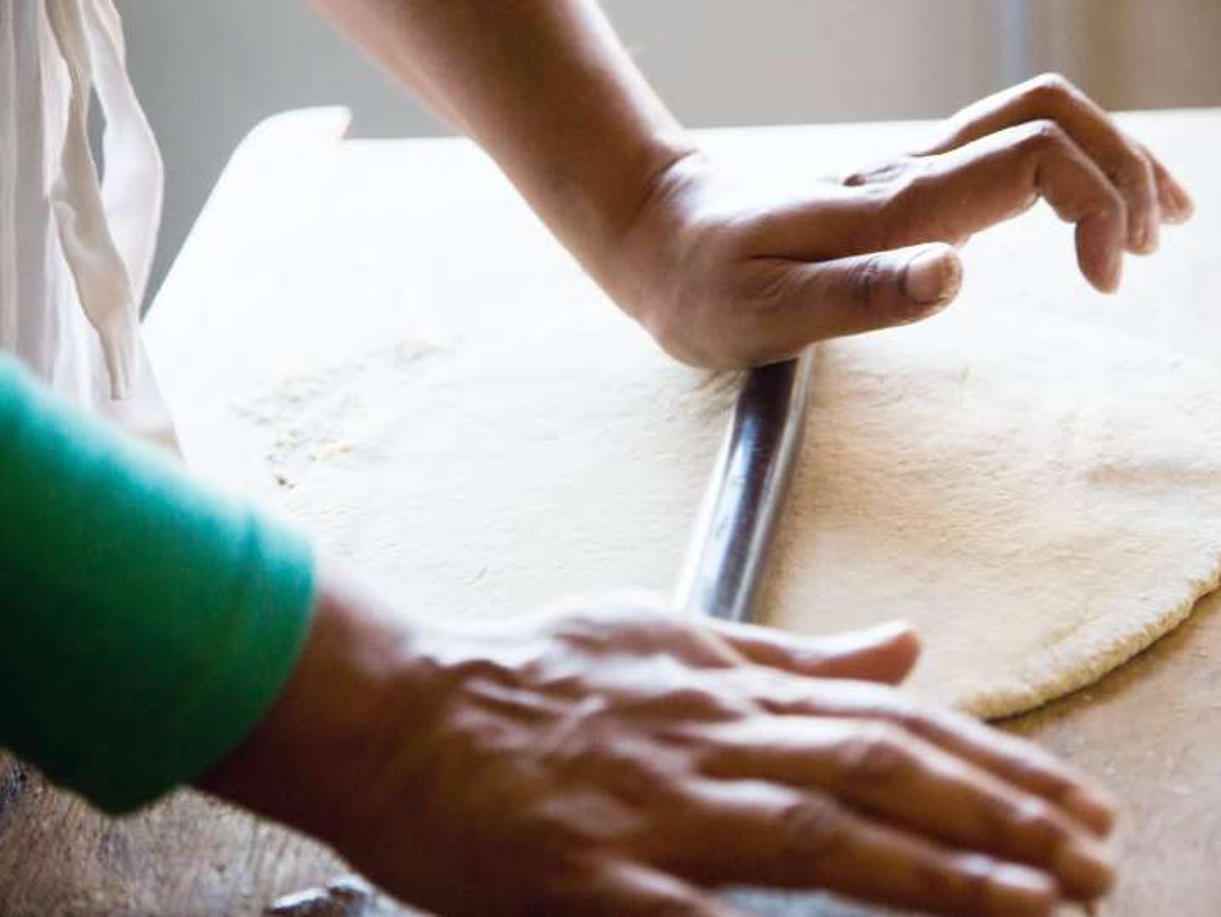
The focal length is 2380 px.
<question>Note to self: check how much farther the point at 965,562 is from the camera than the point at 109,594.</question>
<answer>9.4 in.</answer>
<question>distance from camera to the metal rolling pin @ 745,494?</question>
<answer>32.9 in.</answer>
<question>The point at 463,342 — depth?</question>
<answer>40.3 in.</answer>
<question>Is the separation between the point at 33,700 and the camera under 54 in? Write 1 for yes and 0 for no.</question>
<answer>1</answer>
